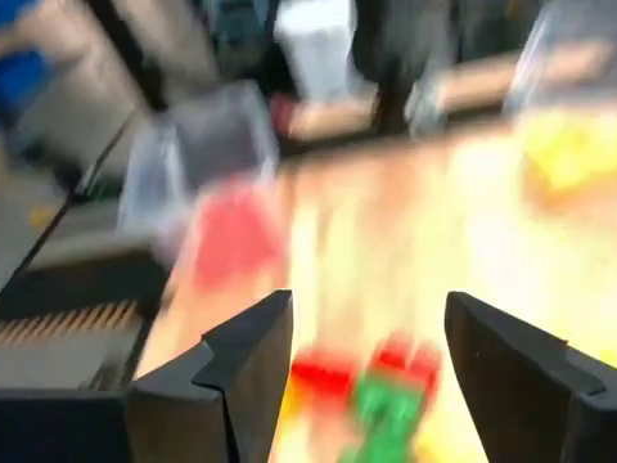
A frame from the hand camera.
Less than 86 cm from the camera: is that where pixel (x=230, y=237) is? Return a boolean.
True
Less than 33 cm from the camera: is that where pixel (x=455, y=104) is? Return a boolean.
False
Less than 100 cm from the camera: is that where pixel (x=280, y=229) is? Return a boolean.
True
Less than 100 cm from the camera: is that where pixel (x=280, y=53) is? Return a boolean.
False
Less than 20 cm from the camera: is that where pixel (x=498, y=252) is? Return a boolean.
False
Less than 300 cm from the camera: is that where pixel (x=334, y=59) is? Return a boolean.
True
